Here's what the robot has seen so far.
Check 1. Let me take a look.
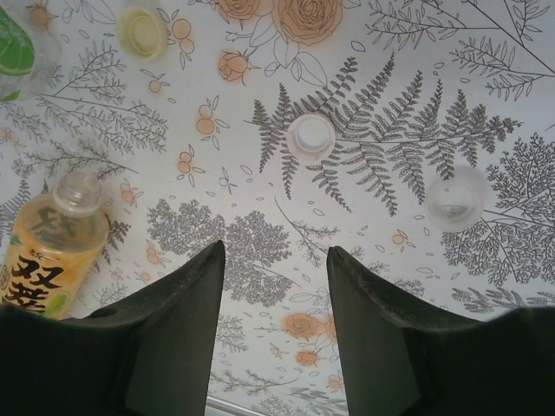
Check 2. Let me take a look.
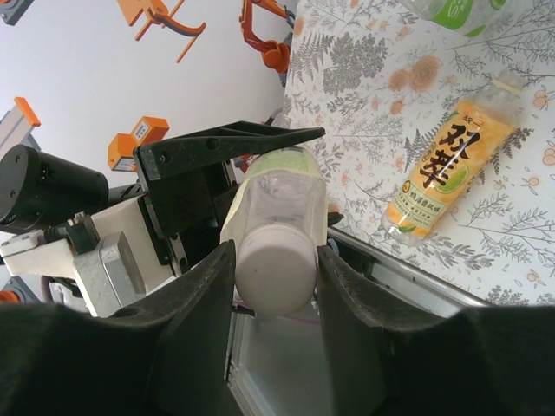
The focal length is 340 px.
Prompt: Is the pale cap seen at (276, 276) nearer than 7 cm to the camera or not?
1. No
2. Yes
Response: 1

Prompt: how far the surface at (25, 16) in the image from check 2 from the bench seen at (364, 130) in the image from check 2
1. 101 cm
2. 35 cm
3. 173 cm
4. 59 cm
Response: 4

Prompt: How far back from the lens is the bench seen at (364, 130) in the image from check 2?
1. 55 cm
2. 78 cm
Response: 1

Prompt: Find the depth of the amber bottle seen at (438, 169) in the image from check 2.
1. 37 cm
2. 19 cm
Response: 1

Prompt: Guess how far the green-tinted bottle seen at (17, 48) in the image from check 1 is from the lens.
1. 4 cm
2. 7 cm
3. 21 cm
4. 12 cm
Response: 3

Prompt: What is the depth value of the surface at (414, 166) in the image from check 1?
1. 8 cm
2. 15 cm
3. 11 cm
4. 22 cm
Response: 4

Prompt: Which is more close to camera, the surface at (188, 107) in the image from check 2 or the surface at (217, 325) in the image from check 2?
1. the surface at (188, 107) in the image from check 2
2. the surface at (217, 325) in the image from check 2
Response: 2

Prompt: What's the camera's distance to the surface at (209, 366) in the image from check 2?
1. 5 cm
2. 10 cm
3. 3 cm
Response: 2

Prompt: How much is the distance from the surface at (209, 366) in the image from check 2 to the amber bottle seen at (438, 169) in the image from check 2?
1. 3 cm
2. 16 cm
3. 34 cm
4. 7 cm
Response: 3

